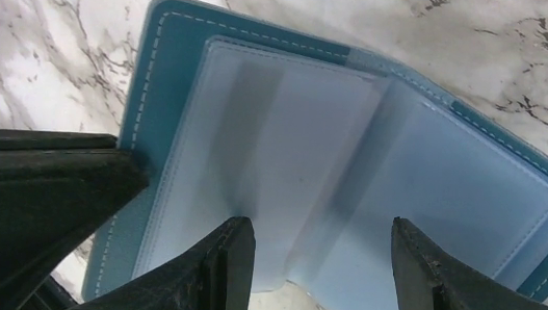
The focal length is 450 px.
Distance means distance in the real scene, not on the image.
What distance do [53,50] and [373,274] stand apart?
0.729 ft

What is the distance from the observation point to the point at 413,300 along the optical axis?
3.88 inches

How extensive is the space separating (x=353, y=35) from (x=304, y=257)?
91 mm

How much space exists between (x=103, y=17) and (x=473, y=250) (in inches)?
8.11

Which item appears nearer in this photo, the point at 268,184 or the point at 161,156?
the point at 161,156

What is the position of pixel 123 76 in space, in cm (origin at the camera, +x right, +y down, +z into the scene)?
(-7.5, -4.0, 24.3)

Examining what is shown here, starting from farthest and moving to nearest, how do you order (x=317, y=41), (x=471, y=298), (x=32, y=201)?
(x=317, y=41) → (x=32, y=201) → (x=471, y=298)

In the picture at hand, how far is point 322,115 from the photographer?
144mm

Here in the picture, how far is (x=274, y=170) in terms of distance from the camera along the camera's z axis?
0.147m

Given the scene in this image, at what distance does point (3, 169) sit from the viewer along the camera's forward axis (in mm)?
104

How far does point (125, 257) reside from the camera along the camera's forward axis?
0.473 ft

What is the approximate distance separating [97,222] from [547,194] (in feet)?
0.416

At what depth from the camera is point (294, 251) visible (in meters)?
0.181

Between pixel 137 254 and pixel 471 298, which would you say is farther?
pixel 137 254

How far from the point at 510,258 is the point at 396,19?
0.281 feet

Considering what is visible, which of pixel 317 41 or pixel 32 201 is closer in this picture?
pixel 32 201

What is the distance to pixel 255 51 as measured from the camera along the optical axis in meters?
0.120

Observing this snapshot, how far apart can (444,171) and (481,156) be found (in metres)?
0.013

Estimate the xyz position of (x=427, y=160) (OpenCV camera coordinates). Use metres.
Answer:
(0.051, 0.002, 0.145)

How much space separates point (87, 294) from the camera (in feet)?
0.492

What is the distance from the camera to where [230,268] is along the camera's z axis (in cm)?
11.6

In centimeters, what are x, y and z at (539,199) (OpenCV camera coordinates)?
(8.0, 1.3, 12.6)

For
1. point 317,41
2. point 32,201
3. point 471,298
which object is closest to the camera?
point 471,298
